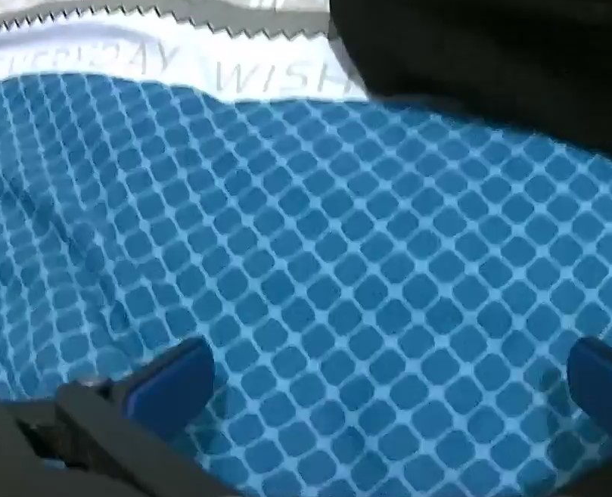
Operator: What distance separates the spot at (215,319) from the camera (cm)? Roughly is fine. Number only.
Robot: 18
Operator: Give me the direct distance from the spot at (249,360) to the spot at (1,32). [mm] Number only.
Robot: 268
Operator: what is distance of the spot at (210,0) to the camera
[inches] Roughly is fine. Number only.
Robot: 10
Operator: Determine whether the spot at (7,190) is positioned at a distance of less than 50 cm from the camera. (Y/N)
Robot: Y
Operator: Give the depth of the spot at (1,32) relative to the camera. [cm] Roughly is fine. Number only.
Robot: 29
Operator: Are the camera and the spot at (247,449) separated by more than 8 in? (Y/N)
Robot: N
